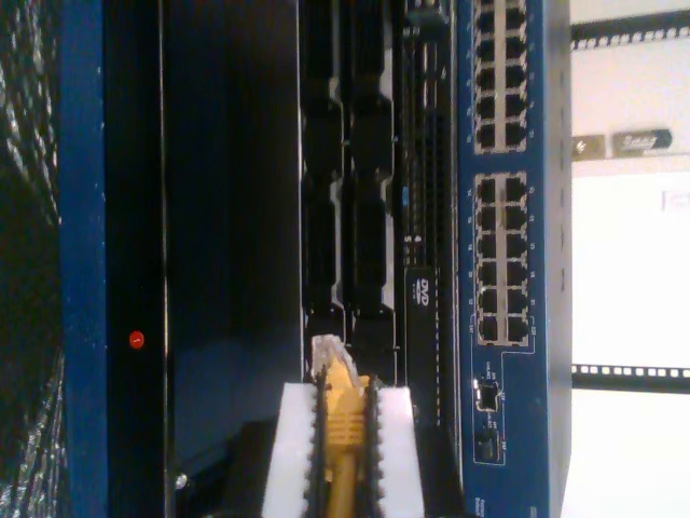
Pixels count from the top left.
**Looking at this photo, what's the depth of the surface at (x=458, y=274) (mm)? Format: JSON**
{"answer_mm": 344}

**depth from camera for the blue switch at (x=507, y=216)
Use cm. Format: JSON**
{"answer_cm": 33.6}

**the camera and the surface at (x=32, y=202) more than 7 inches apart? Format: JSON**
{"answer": true}

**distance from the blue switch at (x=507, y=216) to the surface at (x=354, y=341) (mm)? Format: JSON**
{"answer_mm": 104}

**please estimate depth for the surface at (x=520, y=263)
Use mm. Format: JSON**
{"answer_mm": 335}

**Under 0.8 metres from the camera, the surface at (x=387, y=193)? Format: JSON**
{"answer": true}

